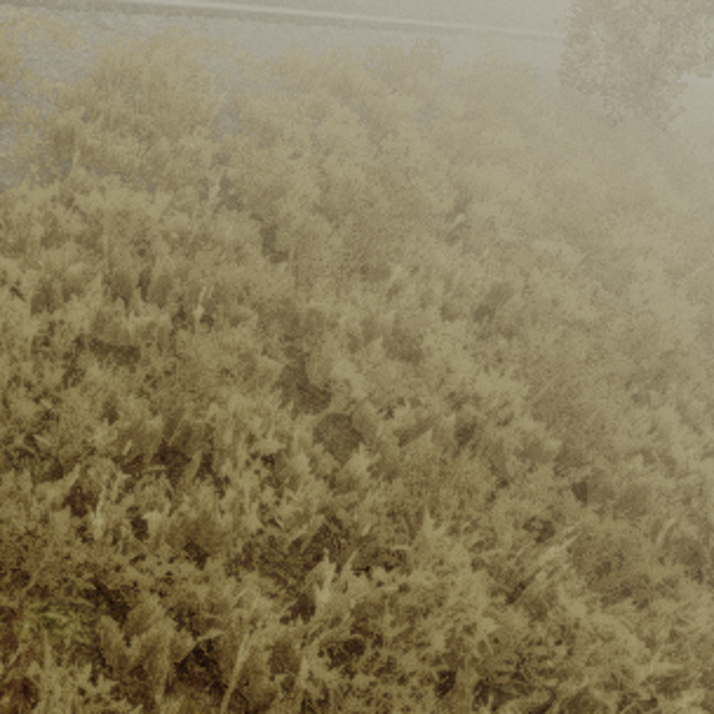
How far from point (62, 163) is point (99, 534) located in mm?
3538

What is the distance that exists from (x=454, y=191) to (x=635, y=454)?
3.28 metres

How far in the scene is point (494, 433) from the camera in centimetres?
538

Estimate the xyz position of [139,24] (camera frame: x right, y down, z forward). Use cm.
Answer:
(-271, -418, 863)

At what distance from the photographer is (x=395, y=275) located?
239 inches

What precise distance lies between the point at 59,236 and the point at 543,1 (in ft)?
68.5

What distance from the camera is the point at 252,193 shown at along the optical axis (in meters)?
6.37

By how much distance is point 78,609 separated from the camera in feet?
11.0

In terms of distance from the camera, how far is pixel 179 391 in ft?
13.3

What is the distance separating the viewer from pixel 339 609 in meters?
3.79

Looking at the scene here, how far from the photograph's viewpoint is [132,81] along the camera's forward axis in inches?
267

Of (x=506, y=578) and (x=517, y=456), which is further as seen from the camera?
(x=517, y=456)

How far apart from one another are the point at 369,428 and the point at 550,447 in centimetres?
125

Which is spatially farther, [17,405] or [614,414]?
[614,414]

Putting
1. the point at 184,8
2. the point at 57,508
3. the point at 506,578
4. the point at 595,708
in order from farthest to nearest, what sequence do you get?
the point at 184,8 → the point at 506,578 → the point at 595,708 → the point at 57,508

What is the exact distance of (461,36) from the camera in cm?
1493

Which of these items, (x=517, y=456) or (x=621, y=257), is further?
(x=621, y=257)

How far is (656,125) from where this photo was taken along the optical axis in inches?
483

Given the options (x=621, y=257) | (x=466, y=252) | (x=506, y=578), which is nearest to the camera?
(x=506, y=578)

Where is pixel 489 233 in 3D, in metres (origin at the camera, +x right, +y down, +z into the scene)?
(1.23, -1.24, 7.56)

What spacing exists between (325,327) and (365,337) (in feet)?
2.46

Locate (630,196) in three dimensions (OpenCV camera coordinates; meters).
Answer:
(3.23, -2.04, 9.77)

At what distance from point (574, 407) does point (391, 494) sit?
1.83 metres
